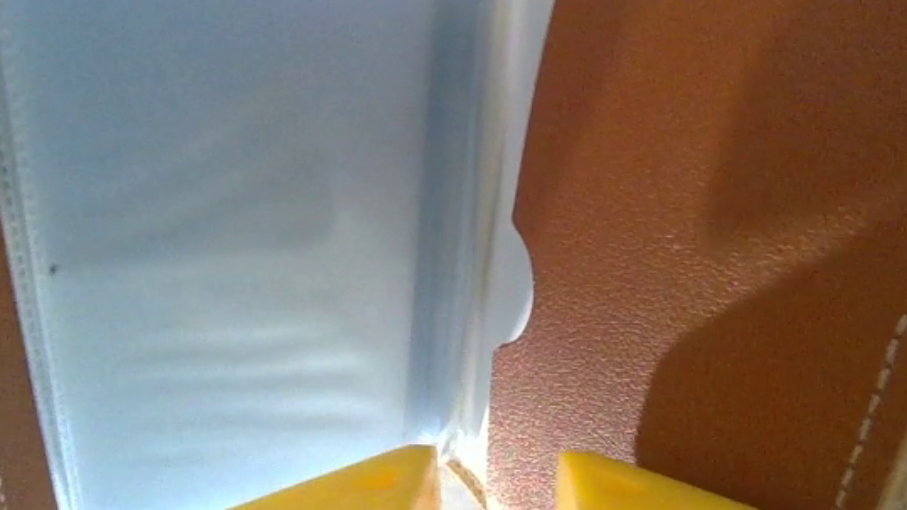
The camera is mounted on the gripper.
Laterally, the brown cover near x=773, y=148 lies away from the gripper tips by 2.9cm to the right.
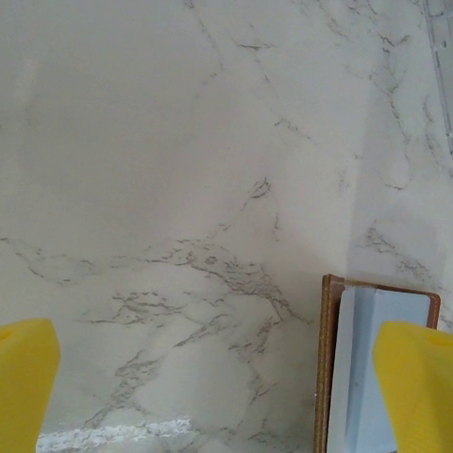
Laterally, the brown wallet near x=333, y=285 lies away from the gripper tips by 6.3cm to the right.
